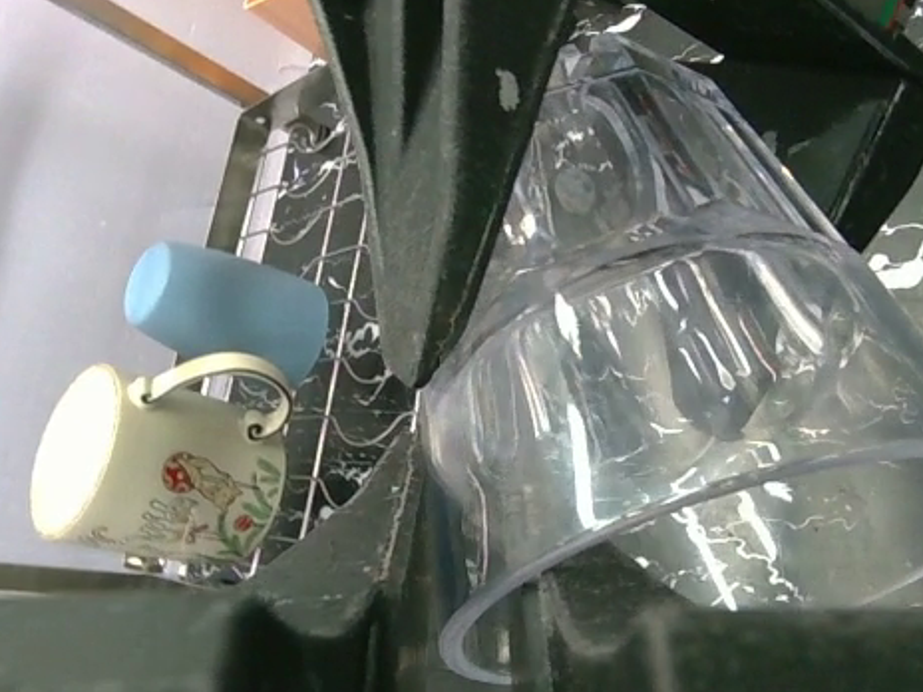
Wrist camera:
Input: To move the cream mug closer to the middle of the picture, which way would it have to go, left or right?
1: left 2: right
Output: 2
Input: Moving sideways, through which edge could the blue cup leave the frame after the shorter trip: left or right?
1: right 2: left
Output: 2
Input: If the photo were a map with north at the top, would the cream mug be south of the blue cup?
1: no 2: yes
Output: 2
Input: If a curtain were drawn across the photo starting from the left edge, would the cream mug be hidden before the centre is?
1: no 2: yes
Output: 2
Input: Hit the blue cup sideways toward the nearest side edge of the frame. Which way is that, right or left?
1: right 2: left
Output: 2
